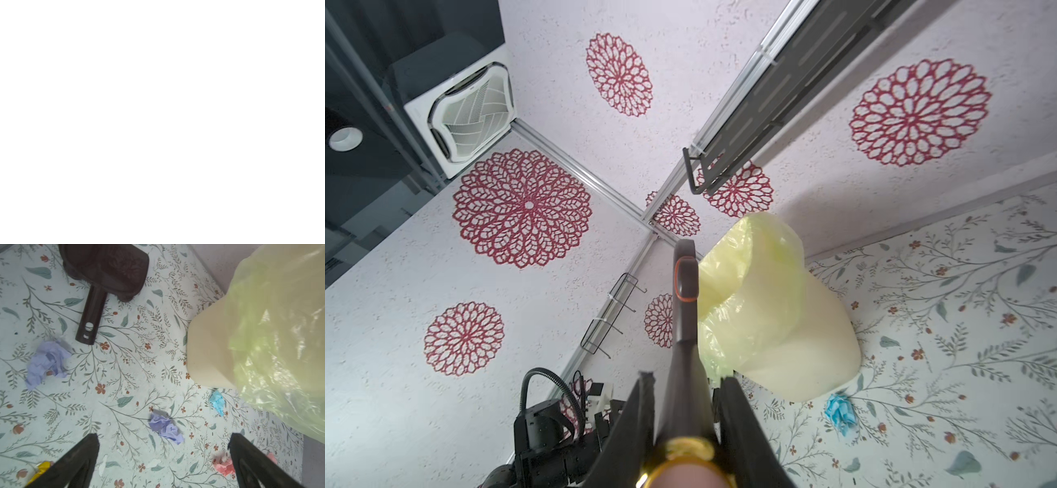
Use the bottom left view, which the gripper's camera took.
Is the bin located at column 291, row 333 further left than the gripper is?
no
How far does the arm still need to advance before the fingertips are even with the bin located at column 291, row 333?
91 millimeters.
